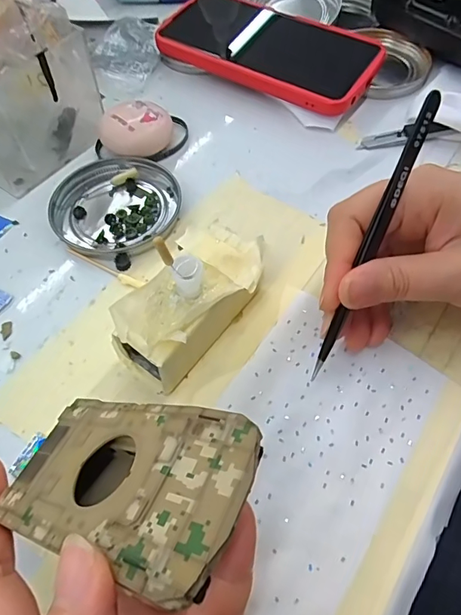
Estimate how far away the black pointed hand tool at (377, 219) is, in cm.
20.2
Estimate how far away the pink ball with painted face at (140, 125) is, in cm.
30.5
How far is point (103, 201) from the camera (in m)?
0.278
